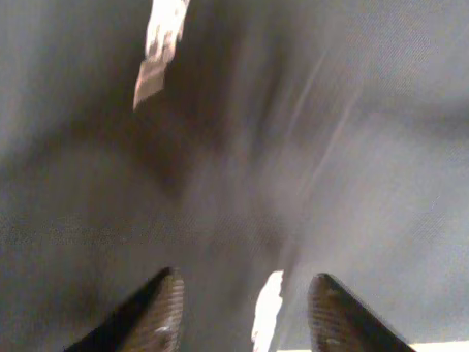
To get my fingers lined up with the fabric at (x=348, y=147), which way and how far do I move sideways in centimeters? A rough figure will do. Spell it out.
Right: four centimetres.
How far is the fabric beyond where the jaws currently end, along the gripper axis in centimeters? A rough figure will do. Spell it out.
Seven centimetres.
